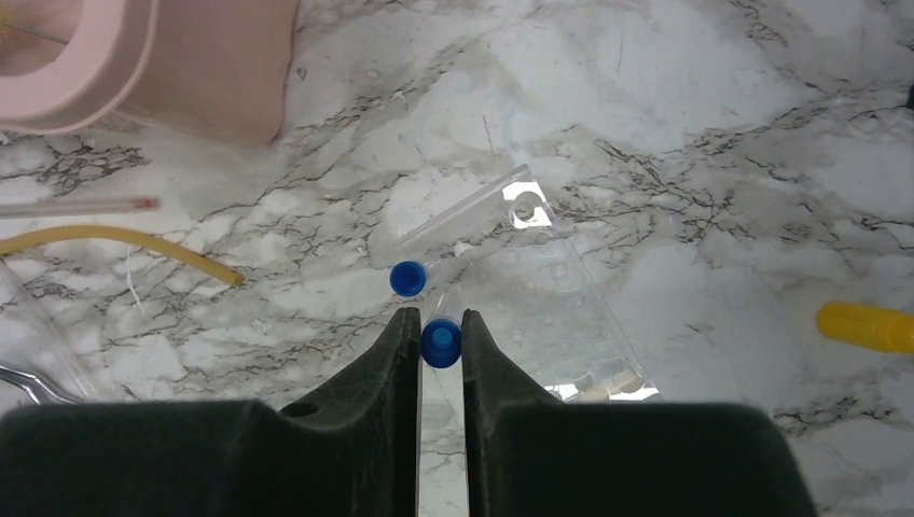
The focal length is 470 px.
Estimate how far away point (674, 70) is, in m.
0.250
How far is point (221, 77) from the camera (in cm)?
18.8
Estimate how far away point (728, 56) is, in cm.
24.8
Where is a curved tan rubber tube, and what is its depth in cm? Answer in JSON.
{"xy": [58, 234], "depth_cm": 27.2}
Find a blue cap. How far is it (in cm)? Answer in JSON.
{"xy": [439, 347], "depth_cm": 13.4}
